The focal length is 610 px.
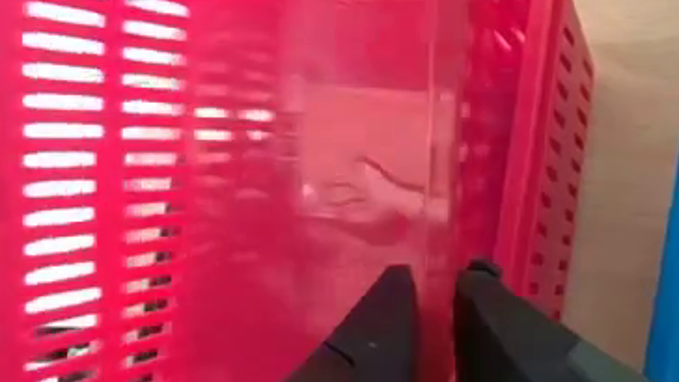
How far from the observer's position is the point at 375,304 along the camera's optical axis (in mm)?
87

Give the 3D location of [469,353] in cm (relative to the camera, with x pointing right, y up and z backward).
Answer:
(1.9, -2.4, -8.7)

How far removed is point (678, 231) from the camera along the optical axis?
97 mm

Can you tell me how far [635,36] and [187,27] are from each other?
0.471 ft

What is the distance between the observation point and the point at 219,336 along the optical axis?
0.674 ft

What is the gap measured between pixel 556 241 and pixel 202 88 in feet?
0.415

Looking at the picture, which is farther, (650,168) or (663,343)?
(650,168)

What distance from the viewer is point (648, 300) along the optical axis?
0.502 feet

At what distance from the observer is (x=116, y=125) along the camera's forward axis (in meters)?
0.200

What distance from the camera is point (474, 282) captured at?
3.78 inches

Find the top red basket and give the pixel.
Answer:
(226, 129)

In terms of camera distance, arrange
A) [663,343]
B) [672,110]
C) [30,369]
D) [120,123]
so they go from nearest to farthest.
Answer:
[663,343] < [672,110] < [30,369] < [120,123]

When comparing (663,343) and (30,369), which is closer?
(663,343)

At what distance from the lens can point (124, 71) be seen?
201 mm

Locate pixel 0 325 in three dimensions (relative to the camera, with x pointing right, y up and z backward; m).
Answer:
(-0.095, -0.038, -0.175)

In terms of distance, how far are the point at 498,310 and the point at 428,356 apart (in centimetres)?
1.5

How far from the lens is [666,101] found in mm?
160
